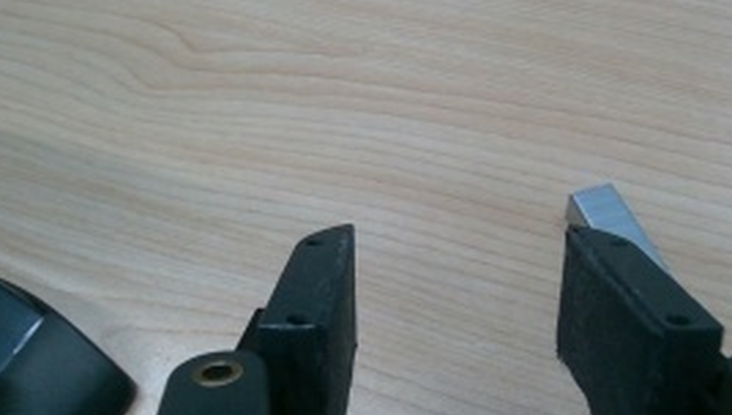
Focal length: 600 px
The z-distance from the camera to the small metal block at pixel (607,214) is 0.154 m.
The distance between the lens and the surface at (430,129) is 0.198 m.
Between the surface at (367,293) and the surface at (198,203), the nearer to the camera turns out to be the surface at (367,293).
